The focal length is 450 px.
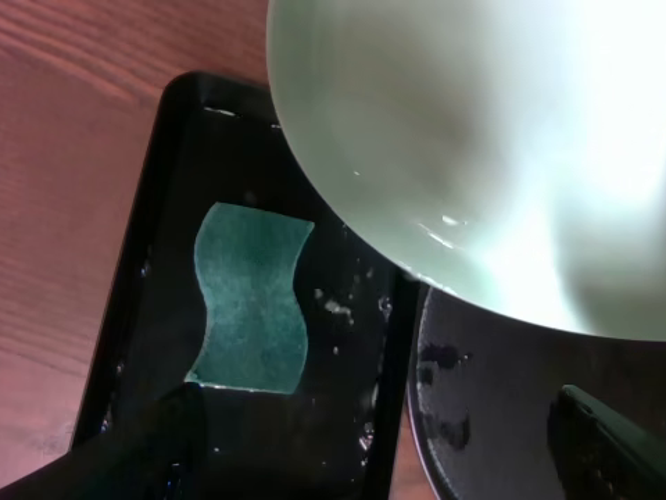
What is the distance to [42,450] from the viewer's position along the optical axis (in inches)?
11.20

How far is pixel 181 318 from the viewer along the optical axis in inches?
12.03

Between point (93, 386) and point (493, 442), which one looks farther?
point (493, 442)

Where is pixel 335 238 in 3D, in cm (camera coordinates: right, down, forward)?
(0.2, -0.9, 33.4)

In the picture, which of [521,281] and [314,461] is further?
[314,461]

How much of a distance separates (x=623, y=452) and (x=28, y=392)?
0.322 m

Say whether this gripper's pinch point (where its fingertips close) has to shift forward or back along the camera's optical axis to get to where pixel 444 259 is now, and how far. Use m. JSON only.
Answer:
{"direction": "forward", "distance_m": 0.062}

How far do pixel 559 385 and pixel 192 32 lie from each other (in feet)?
1.304

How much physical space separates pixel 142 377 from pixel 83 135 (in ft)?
0.531

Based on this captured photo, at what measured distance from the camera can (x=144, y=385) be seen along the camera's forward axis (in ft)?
0.973

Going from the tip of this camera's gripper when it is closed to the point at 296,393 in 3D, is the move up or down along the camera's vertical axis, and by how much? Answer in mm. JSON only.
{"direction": "down", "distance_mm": 65}

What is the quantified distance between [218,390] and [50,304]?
4.55 inches

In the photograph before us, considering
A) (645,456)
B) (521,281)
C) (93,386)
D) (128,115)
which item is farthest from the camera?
(128,115)

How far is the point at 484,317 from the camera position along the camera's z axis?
35.1 centimetres

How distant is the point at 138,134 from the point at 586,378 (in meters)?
0.399

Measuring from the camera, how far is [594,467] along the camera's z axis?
74 mm

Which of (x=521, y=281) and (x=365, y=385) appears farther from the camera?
(x=365, y=385)

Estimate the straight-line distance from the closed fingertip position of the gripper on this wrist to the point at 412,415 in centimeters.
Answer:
25.2

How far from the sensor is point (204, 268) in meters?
0.288

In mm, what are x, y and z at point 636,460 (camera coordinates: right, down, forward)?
(44, 31, 61)

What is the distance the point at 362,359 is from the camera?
0.328 m

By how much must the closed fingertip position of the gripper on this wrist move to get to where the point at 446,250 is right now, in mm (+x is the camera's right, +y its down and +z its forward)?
(31, -34, 62)

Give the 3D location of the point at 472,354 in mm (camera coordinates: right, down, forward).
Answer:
(110, 82, 345)

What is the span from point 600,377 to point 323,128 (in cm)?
35.7

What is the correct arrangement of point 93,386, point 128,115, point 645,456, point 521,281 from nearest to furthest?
point 645,456 → point 521,281 → point 93,386 → point 128,115

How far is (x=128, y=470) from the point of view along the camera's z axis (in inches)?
2.78

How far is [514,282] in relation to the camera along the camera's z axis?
151 mm
